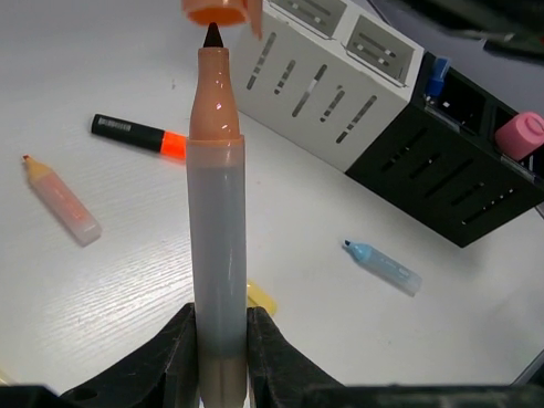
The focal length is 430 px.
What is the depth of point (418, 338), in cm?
48.1
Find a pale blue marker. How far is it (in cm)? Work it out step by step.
Pixel: (367, 257)
Opposite edges: (344, 242), (418, 288)
Size in pixels = √((418 - 344)² + (288 - 242)²) = 87 px
Real size ≈ 10.4 cm
Distance = focal length × real size / size in pixels = 430 × 10.4 / 87 = 51.4 cm
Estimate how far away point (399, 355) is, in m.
0.46
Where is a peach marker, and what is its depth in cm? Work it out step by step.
Pixel: (215, 140)
Opposite edges: (190, 222), (244, 220)
Size in pixels = √((244 - 190)² + (222 - 220)²) = 54 px
Real size ≈ 1.3 cm
Distance = focal length × real size / size in pixels = 430 × 1.3 / 54 = 10.4 cm
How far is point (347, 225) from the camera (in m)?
0.52
